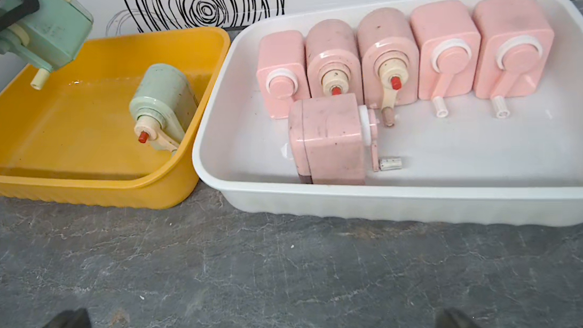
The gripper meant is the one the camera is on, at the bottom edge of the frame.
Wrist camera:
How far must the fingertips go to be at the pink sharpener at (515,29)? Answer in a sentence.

The pink sharpener at (515,29) is located 349 mm from the end effector's fingertips.

